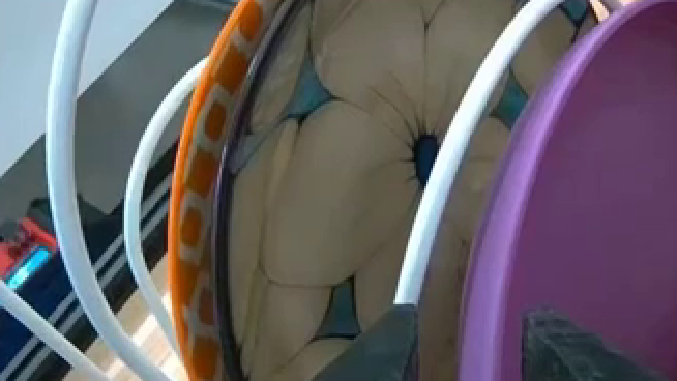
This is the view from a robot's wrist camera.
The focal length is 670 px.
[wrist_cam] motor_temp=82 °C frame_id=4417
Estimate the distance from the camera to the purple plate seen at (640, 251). ~0.215 metres
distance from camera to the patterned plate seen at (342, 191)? ~0.200 metres
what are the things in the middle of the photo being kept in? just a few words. a white wire rack
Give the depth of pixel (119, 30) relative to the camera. ~0.217 metres
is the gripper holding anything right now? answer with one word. no
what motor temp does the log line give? the log line gives a motor temp of 82 °C.
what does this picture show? a close-up of plates standing upright in a white wire rack, one purple, one with a beige and teal pattern, and one with an orange patterned rim, with dark gripper fingers at the bottom edge.
